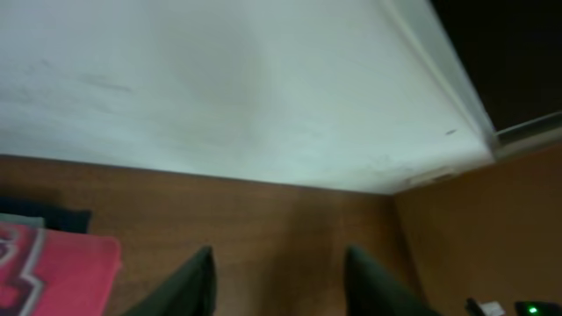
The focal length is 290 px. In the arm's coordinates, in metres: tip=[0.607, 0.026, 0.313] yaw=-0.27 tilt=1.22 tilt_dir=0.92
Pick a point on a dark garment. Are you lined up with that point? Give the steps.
Dark garment: pixel (63, 219)
Spot straight below the gripper: (96, 306)
Error right in the image ≈ -0.028 m
Error up in the image ≈ 0.087 m
Image right, in the arm's axes = (cos(yaw), sin(yaw)) = (cos(-0.27), sin(-0.27)) = (0.964, -0.267)
Image up, in the arm's axes = (-sin(yaw), cos(yaw)) = (0.267, 0.964)
Move = error right × image right + error up × image up = -0.028 × (0.964, -0.267) + 0.087 × (0.267, 0.964) = (-0.004, 0.091) m
Goal = tip + move = (0.607, 0.026) + (-0.004, 0.091) = (0.603, 0.117) m
Length of the move = √((-0.004)² + 0.091²) = 0.091 m
Lined up (within 0.02 m)? 0.091 ≥ 0.02, so no
